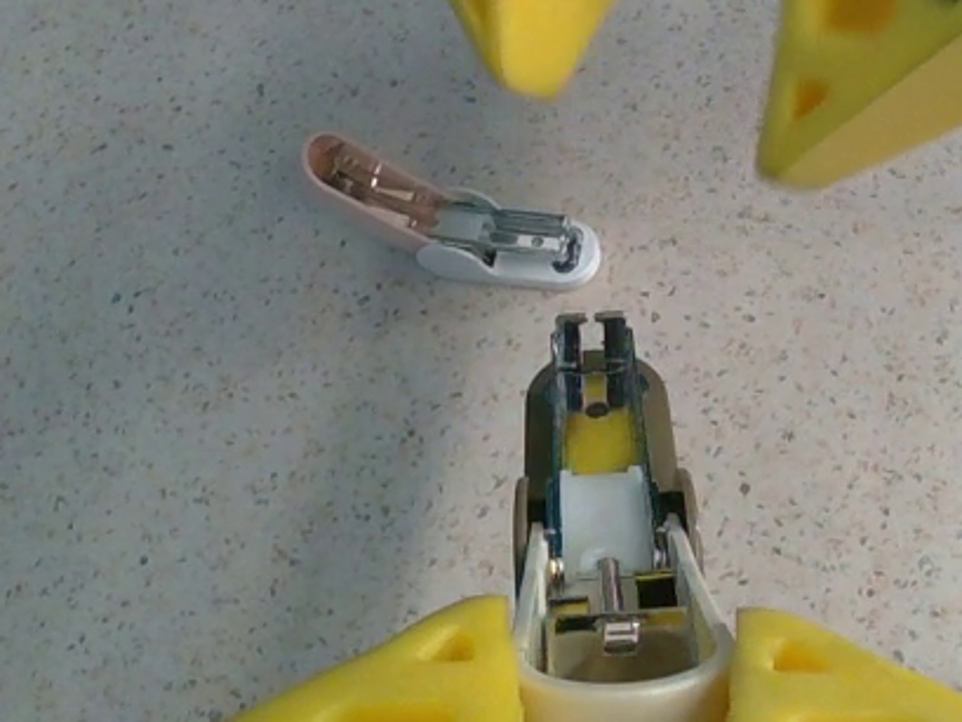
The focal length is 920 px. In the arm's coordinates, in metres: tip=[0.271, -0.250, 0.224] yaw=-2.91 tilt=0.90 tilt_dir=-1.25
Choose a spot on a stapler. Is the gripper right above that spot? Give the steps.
Stapler: pixel (610, 520)
Spot straight below the gripper: (707, 719)
Error right in the picture ≈ -0.007 m
Error up in the picture ≈ 0.024 m
Picture right, in the arm's axes = (cos(yaw), sin(yaw)) = (cos(-2.91), sin(-2.91)) = (-0.973, -0.230)
Picture up, in the arm's axes = (-sin(yaw), cos(yaw)) = (0.230, -0.973)
Move = error right × picture right + error up × picture up = -0.007 × (-0.973, -0.230) + 0.024 × (0.230, -0.973) = (0.012, -0.022) m
Target = tip + move = (0.271, -0.250) + (0.012, -0.022) = (0.283, -0.272) m
Distance to move = √(0.012² + (-0.022)²) = 0.025 m
Lined up (within 0.02 m)? 0.025 ≥ 0.02, so no
